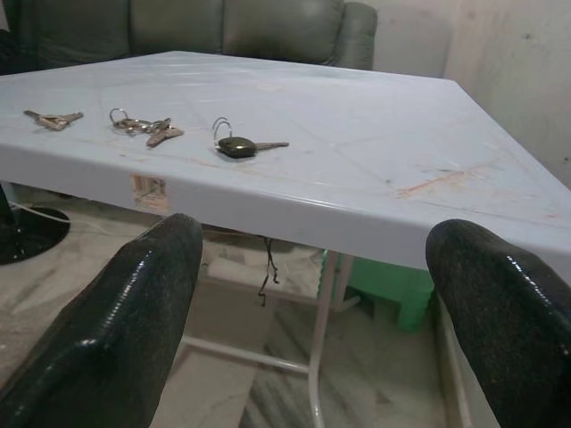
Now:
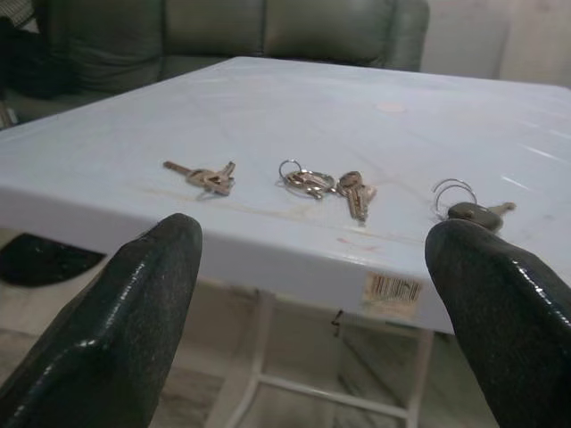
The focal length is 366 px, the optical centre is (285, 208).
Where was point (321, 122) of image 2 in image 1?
[194, 95]
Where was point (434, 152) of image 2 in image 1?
[268, 115]
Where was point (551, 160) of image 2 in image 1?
[362, 124]
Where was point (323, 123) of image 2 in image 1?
[195, 96]
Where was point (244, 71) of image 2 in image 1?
[167, 61]
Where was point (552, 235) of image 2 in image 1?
[291, 160]
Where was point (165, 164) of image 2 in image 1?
[26, 112]
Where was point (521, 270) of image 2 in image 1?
on the gripper
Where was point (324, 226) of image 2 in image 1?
[119, 149]
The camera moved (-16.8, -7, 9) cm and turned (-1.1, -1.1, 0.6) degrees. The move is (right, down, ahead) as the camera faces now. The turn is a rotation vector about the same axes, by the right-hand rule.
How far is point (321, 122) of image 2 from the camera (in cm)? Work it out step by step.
Match in image 1: (194, 95)
Lens distortion: small
Without the rotation = (194, 95) rotated by (1.1, 1.1, -0.6) degrees = (200, 89)
Shift in x = 200 - 321 = -121 px
Pixels from centre = 200 - 285 = -85 px
Depth = (focal length * move right - pixels from centre * move ahead) / shift = (366 * (-16.8) - (-85) * 9) / (-121) = (-6148.8 - (-765)) / (-121) = -5383.8 / (-121) = 44.5 cm
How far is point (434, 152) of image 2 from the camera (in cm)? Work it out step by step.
Match in image 1: (268, 115)
Lens distortion: small
Without the rotation = (268, 115) rotated by (1.1, 1.1, -0.6) degrees = (274, 108)
Shift in x = 274 - 434 = -160 px
Pixels from centre = 274 - 285 = -11 px
Depth = (focal length * move right - pixels from centre * move ahead) / shift = (366 * (-16.8) - (-11) * 9) / (-160) = (-6148.8 - (-99)) / (-160) = -6049.8 / (-160) = 37.8 cm
